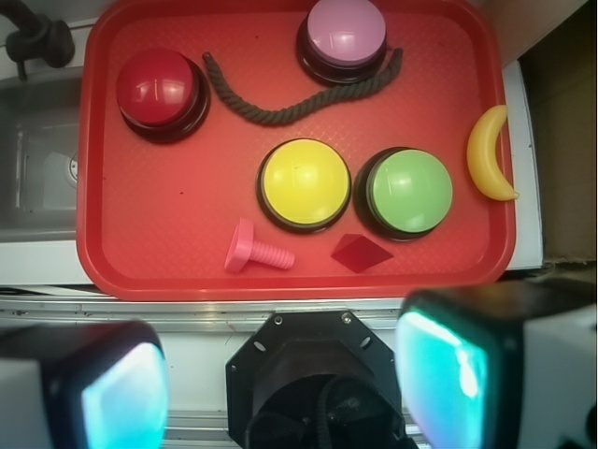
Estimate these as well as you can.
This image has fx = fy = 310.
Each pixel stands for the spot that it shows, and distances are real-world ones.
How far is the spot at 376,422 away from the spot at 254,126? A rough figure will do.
26cm.
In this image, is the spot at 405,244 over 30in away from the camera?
No.
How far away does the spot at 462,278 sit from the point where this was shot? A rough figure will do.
28cm.
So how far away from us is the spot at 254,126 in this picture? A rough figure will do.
29cm.
